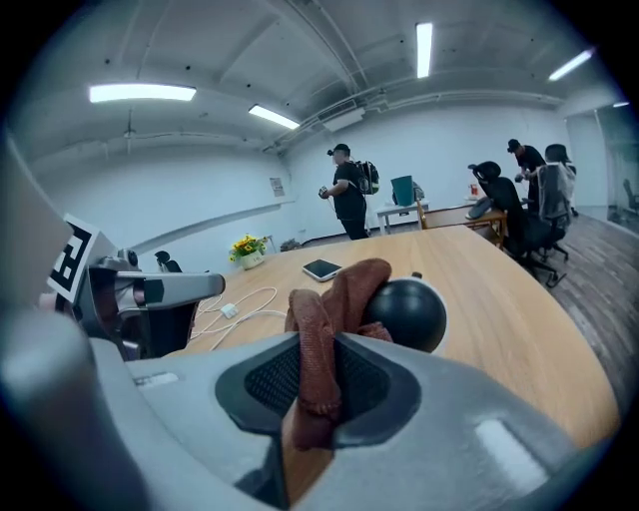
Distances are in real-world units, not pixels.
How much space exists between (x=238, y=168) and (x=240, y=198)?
0.734 metres

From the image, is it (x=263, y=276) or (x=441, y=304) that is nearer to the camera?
(x=441, y=304)

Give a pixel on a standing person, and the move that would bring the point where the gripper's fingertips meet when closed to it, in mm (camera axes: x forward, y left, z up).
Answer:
[349,195], offset (1546, -340, 758)

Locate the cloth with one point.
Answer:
[322,335]

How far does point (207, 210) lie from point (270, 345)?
10.422 ft

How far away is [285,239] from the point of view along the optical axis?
4023 millimetres

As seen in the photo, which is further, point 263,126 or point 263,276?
point 263,126

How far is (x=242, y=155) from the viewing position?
9.606 ft

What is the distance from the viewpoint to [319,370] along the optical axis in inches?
3.05

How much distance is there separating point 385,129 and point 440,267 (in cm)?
402.7

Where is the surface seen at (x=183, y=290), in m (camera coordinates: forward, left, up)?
(0.105, 0.123, -0.031)

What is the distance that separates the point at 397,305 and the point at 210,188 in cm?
339.9

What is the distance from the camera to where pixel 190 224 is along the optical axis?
81.11 inches

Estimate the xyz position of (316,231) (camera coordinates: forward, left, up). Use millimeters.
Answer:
(4599, 156, 773)

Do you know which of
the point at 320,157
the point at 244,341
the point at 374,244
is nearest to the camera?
the point at 244,341

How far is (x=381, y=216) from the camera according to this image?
1.532 metres

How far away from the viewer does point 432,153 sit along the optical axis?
244.9 cm

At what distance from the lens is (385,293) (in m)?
0.112

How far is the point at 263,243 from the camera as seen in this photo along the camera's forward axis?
0.853 metres
